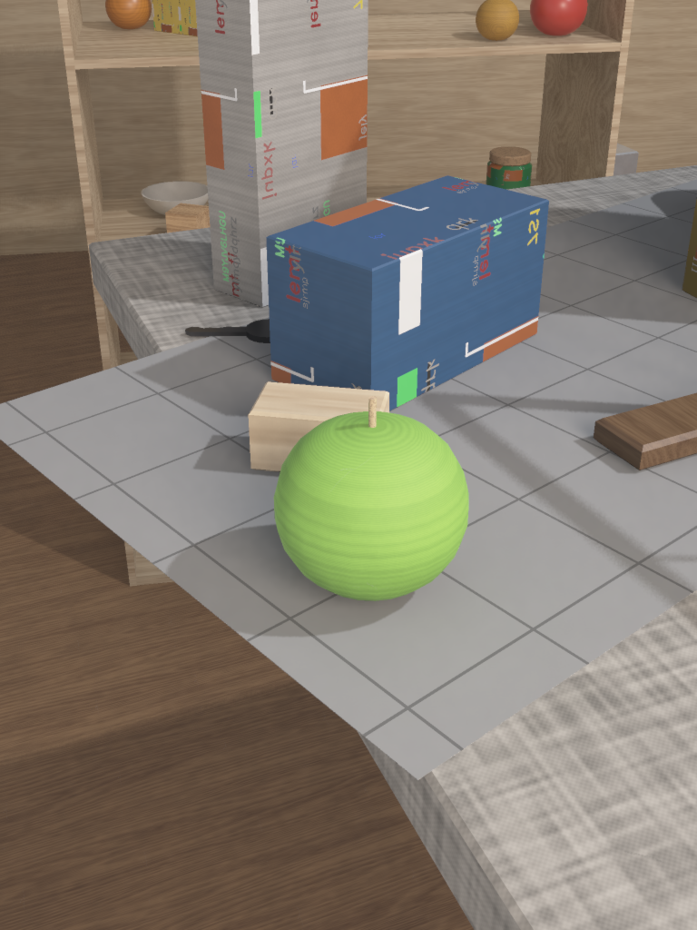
- the box at pixel x=406, y=288 width estimate: 0.094 meters.
- length of the box at pixel x=406, y=288: 0.144 meters.
- distance between the key at pixel x=249, y=331 and the box at pixel x=406, y=288: 0.120 meters.
